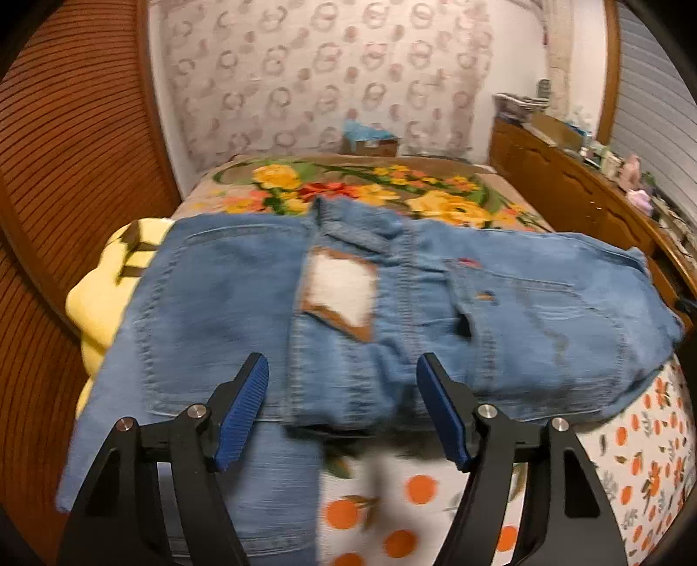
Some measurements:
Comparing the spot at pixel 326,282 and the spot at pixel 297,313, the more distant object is the spot at pixel 326,282.
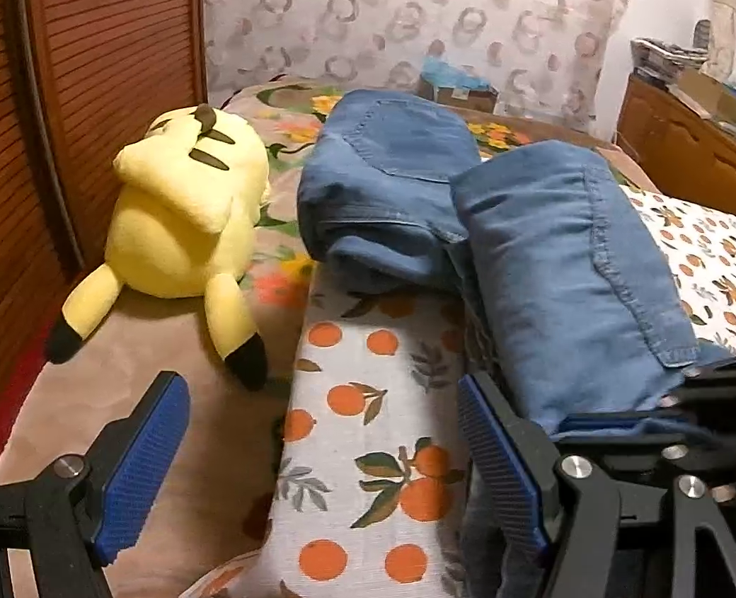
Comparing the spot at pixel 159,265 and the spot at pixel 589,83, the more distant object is the spot at pixel 589,83.
